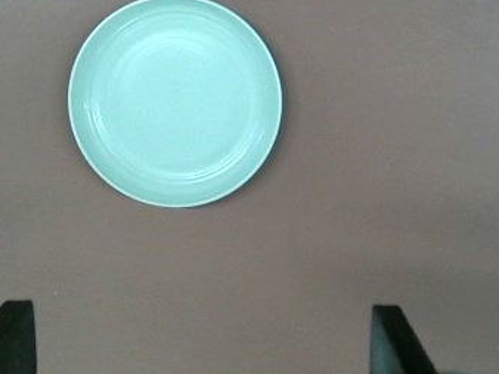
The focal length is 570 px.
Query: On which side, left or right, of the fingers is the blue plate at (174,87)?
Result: Left.
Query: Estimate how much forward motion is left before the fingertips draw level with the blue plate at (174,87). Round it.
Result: 15 inches.
